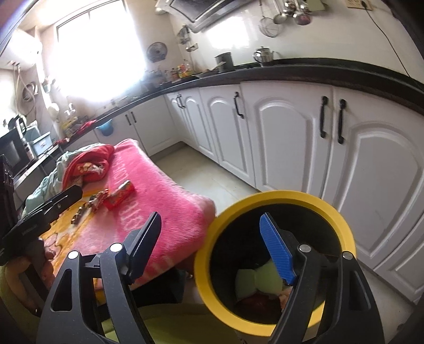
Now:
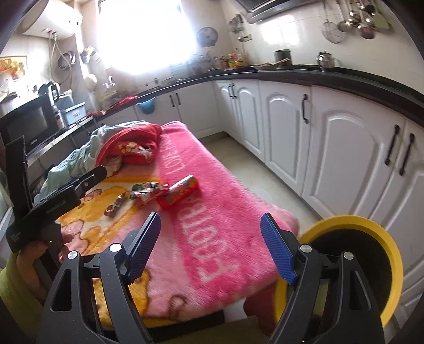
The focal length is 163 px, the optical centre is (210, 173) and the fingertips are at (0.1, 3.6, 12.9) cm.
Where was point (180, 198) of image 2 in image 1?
[121, 199]
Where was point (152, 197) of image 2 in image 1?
[99, 201]
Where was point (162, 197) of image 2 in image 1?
[106, 200]
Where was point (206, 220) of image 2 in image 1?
[136, 212]
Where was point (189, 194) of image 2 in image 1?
[128, 195]
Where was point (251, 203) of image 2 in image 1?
[171, 193]
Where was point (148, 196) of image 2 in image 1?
[96, 201]
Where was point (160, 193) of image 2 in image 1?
[104, 197]
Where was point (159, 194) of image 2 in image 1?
[103, 198]
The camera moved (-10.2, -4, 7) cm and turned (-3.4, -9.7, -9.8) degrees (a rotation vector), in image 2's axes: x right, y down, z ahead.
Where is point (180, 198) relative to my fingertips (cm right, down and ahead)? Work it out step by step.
In image 1: (121, 199)
Lens distortion: too large to triangulate
Depth ≈ 31.1 cm
Right of the camera = (x - centre x) * depth / focal length = (180 - 210) * 31.1 / 163 = -5.7 cm
Down from the camera = (y - centre y) * depth / focal length = (198 - 173) * 31.1 / 163 = 4.8 cm
Offset = (right, down, depth) - fingertips = (-5.7, 4.8, 31.1) - (0.1, 3.6, 12.9) = (-5.8, 1.2, 18.2) cm
If I closed now, would that point be between the fingertips? no
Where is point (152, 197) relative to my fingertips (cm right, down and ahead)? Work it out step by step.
In image 1: (99, 201)
Lens distortion: noticeable, but triangulation still works here
Without the rotation = (99, 201) rotated by (3.4, 9.7, 9.8) degrees = (134, 174)
Parallax in y = 174 - 197 = -23 px
Pixels from centre = 174 - 173 = 1 px
Depth = (focal length * move down - pixels from centre * move ahead) / parallax = (163 * (-4) - 1 * 7) / (-23) = (-652 - 7) / (-23) = -659 / (-23) = 28.7 cm
Right of the camera ≈ -10.8 cm
Down from the camera ≈ 4.5 cm
Offset = (right, down, depth) - fingertips = (-10.8, 4.5, 28.7) - (0.1, 3.6, 12.9) = (-10.9, 0.9, 15.8) cm
If I closed now, would that point be between the fingertips? no
